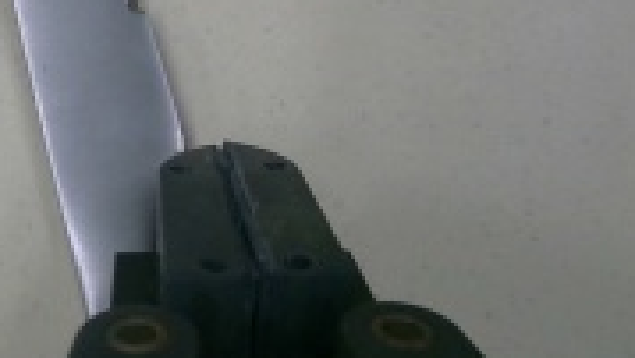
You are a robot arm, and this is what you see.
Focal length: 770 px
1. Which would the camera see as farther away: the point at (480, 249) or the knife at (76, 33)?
point at (480, 249)
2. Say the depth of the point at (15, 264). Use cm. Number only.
11.5
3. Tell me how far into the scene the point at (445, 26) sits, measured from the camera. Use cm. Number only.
13.7
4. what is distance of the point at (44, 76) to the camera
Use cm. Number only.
10.7
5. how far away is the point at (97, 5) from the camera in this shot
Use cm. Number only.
11.5
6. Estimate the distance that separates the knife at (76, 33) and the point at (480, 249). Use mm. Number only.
73
